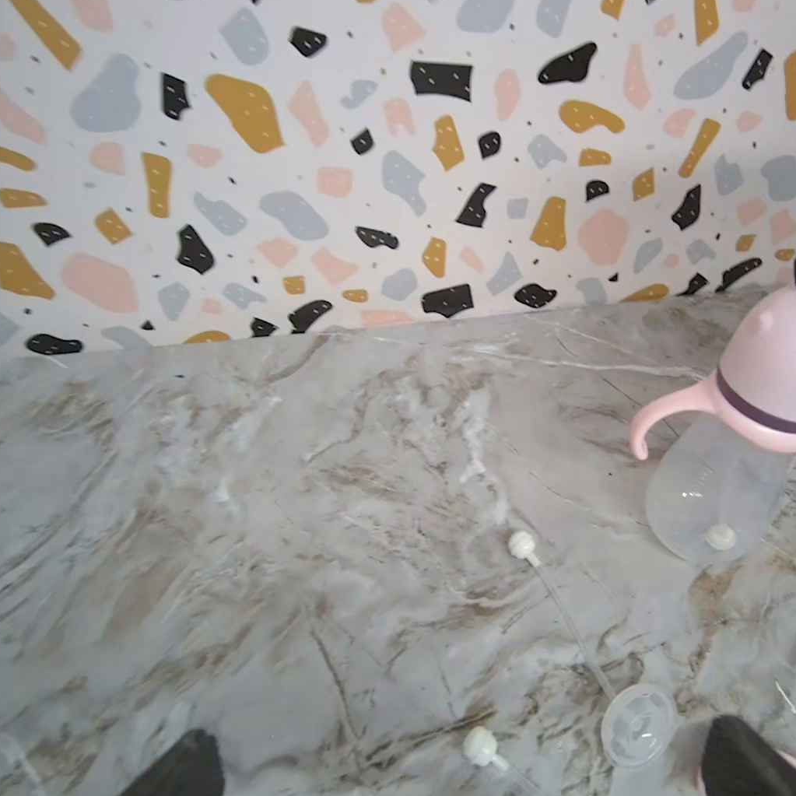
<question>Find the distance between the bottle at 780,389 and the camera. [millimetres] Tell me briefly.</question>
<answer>I'd estimate 262 mm.</answer>
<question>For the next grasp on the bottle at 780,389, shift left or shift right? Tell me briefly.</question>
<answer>Right, no doubt.</answer>
